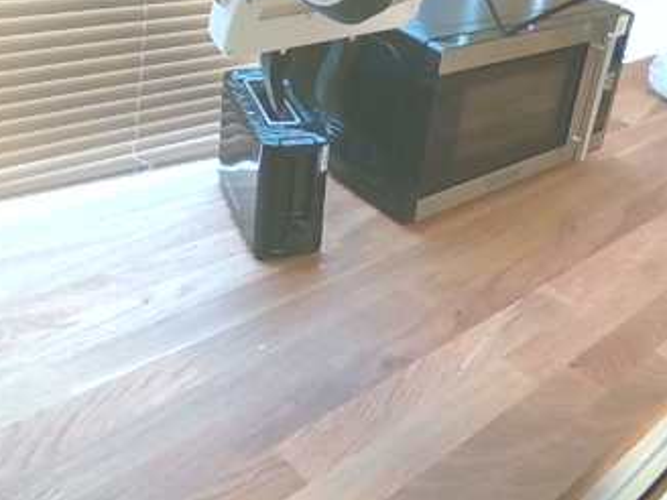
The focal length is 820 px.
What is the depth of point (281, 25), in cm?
70.2
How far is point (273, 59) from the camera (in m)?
0.740
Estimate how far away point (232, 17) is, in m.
0.665
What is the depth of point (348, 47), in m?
0.786
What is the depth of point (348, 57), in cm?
79.8
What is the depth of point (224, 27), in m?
0.674
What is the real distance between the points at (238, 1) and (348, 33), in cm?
12.9
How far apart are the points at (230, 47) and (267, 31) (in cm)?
3.4
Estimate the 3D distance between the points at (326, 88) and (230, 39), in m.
0.161
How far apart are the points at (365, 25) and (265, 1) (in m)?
0.118
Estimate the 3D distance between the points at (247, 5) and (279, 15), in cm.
3.7
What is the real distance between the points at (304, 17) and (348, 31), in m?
0.058
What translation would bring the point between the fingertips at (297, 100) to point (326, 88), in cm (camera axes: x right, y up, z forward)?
2.8, 1.3, 0.5
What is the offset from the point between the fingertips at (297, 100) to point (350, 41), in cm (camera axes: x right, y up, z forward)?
5.8, 5.4, -4.1
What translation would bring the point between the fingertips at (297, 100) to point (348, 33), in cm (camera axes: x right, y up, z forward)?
5.8, 5.9, -6.2
